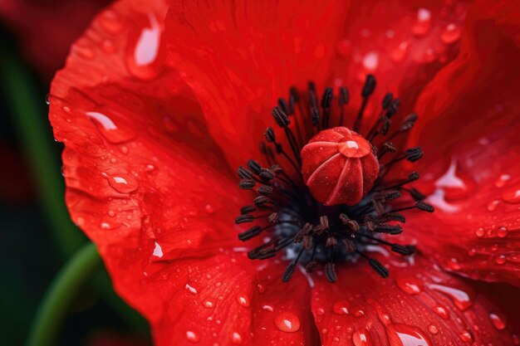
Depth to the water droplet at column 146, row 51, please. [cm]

15.5 cm

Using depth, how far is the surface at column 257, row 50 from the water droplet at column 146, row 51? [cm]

1.6 cm

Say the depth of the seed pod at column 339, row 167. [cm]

14.1 cm

